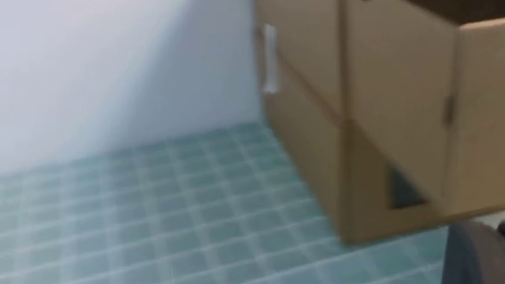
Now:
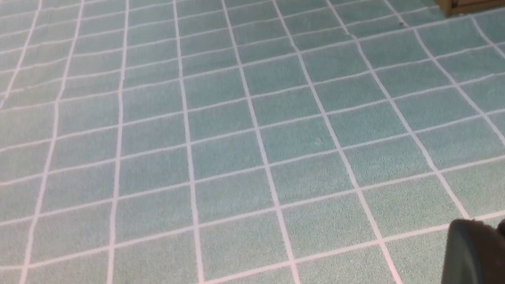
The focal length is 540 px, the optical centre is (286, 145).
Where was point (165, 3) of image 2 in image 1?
[99, 230]
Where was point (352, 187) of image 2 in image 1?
out of view
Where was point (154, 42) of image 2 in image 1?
[89, 277]
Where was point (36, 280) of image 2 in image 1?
out of view
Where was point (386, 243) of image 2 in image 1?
out of view
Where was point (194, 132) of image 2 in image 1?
out of view
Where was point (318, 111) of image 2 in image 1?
out of view
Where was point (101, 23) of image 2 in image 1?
[39, 255]
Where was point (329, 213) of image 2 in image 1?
out of view
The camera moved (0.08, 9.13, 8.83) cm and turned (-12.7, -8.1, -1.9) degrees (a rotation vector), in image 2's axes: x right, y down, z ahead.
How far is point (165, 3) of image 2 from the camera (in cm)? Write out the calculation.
Same point in image 1: (99, 230)
Lens distortion: small
Corrected for the turn = (99, 230) rotated by (12.7, 8.1, 1.9) degrees = (182, 104)
Shift in y = 104 − 3 = 101 px
Pixels from centre = 104 − 145 = -41 px
Depth = (focal length × move down − pixels from centre × move ahead) ÷ shift = (540 × 9.13 − (-41) × 8.83) ÷ 101 = (4930.2 − (-362.03)) ÷ 101 = 5292.23 ÷ 101 = 52.4 cm
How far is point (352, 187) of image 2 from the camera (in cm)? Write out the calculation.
Same point in image 1: out of view, so can't triangulate
Estimated depth ≈ 30.8 cm
